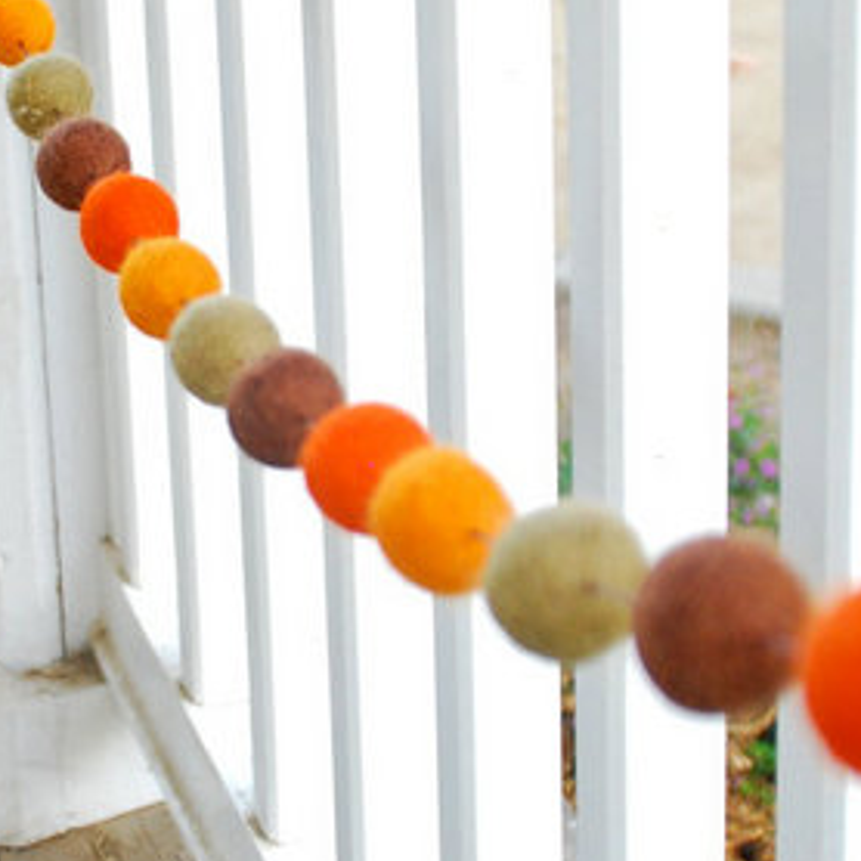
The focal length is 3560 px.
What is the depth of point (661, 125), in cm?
74.2
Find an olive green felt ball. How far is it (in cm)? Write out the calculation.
Pixel: (565, 580)
Endpoints: (503, 627), (630, 531)
Size in the image = sqrt((630 - 503)^2 + (627 - 531)^2) = 159 px
Physical size ≈ 2.2 cm
Distance from the camera = focal length * physical size / size in the image = 3560 * 2.2 / 159 = 49.3 cm
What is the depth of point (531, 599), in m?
0.498
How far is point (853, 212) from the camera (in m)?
0.639
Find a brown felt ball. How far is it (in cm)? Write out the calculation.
Pixel: (723, 624)
Endpoints: (698, 707), (747, 534)
Size in the image = sqrt((747 - 698)^2 + (707 - 534)^2) = 180 px
Physical size ≈ 2.4 cm
Distance from the camera = focal length * physical size / size in the image = 3560 * 2.4 / 180 = 47.5 cm
